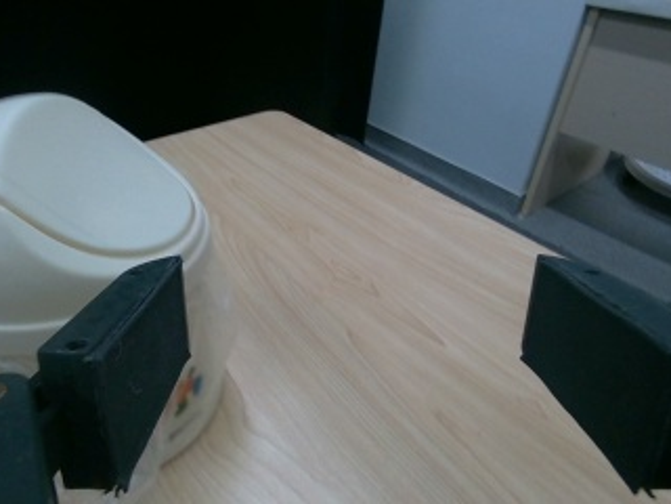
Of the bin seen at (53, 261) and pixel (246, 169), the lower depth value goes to the bin seen at (53, 261).
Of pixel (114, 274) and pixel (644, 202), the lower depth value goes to pixel (114, 274).
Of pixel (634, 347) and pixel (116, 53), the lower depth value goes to pixel (634, 347).
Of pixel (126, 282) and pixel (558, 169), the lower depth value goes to pixel (126, 282).
